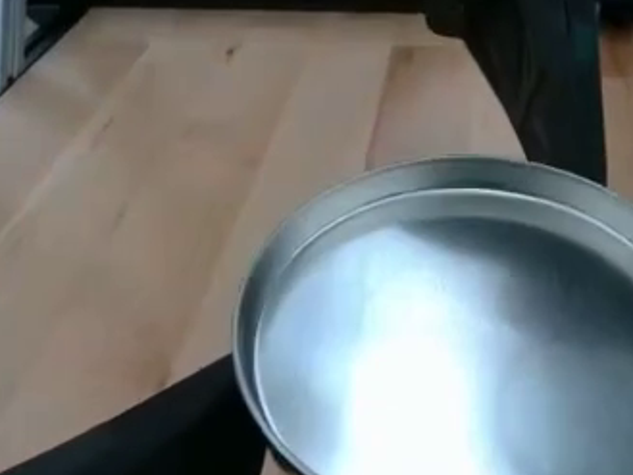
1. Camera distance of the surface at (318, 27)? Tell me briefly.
The range from the camera to the surface at (318, 27) is 37.0 centimeters.
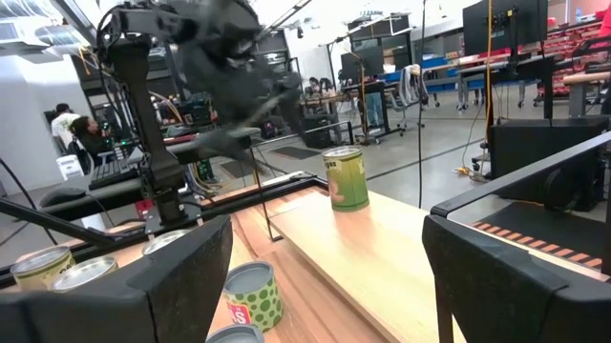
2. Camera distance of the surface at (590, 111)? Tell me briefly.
The range from the camera to the surface at (590, 111) is 209.1 centimeters.
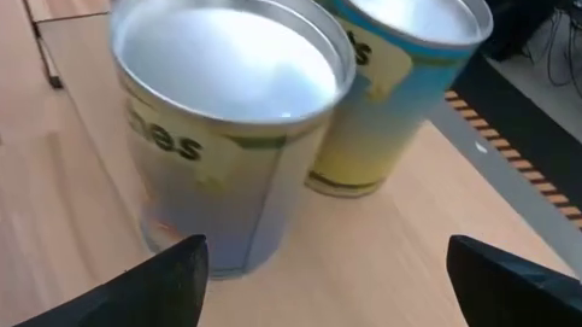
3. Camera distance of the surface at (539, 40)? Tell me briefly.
The range from the camera to the surface at (539, 40) is 221.6 centimeters.
